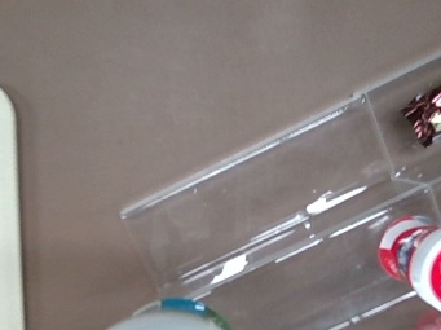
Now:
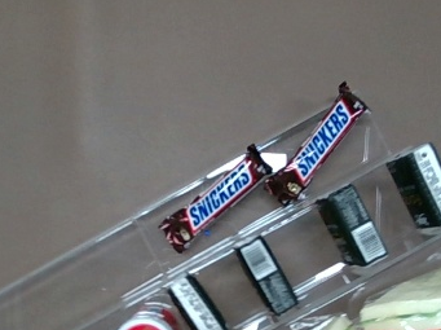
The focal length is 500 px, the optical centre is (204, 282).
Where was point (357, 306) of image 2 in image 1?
out of view
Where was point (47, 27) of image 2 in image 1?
out of view
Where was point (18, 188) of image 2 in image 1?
[201, 45]
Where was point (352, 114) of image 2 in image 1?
out of view
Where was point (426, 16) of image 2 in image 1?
out of view
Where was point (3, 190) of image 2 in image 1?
[179, 48]
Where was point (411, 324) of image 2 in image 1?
out of view
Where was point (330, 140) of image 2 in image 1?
out of view
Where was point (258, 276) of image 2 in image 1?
out of view
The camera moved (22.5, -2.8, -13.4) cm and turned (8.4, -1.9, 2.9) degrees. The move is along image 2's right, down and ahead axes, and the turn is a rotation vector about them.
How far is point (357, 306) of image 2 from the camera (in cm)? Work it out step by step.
In image 1: out of view, so can't triangulate
Estimated depth: about 45.8 cm
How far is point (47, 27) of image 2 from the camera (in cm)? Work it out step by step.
In image 1: out of view, so can't triangulate
Estimated depth: about 57.7 cm
